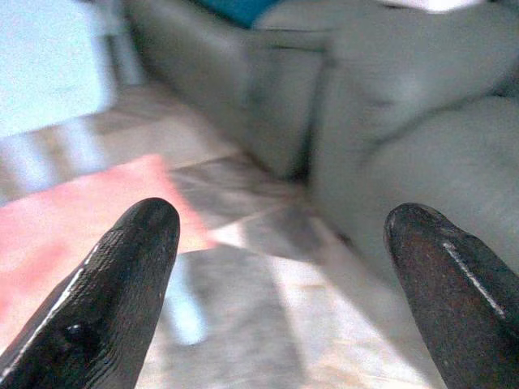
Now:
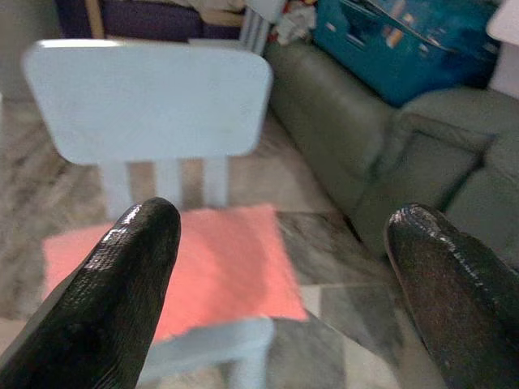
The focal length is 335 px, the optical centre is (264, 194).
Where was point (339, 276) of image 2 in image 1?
[255, 207]
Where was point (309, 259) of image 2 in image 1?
[223, 201]
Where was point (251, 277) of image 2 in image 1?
hidden
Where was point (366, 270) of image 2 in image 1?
[279, 193]
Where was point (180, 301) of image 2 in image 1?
hidden
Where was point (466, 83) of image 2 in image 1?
out of view
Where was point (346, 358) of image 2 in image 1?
[275, 274]
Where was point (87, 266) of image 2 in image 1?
on the gripper
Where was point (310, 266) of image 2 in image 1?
[226, 206]
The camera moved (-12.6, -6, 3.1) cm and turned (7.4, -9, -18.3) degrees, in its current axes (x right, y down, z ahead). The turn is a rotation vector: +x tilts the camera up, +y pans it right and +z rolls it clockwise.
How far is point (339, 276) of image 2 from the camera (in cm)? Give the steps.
Match in image 1: (255, 207)
Lens distortion: small
Without the rotation = (255, 207) rotated by (-7.4, 9, 18.3) degrees = (297, 255)
Disparity in x = 297 - 339 = -42 px
Pixels from centre = 297 - 264 = 33 px
Depth = (focal length * move right - pixels from centre * move ahead) / disparity = (335 * (-12.6) - 33 * 3.1) / (-42) = (-4221 - 102.3) / (-42) = -4323.3 / (-42) = 102.9 cm
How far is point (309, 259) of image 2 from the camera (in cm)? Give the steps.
Match in image 1: (223, 201)
Lens distortion: small
Without the rotation = (223, 201) rotated by (-7.4, 9, 18.3) degrees = (268, 239)
Disparity in x = 268 - 309 = -41 px
Pixels from centre = 268 - 264 = 4 px
Depth = (focal length * move right - pixels from centre * move ahead) / disparity = (335 * (-12.6) - 4 * 3.1) / (-41) = (-4221 - 12.4) / (-41) = -4233.4 / (-41) = 103.3 cm
